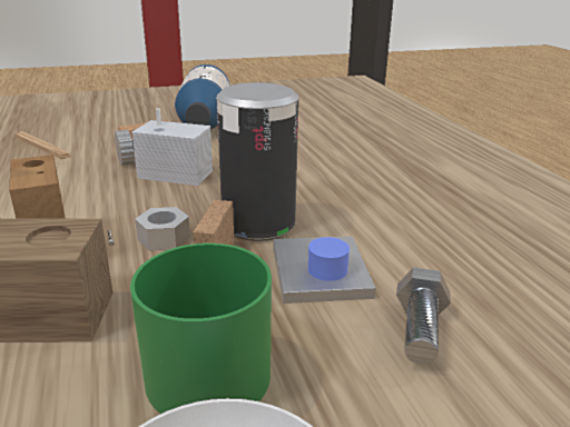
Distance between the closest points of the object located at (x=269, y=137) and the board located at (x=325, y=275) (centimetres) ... 1
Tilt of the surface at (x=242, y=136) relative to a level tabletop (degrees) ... 90
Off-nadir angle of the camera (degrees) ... 63
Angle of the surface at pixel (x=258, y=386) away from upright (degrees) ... 1
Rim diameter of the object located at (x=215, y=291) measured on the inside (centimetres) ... 7
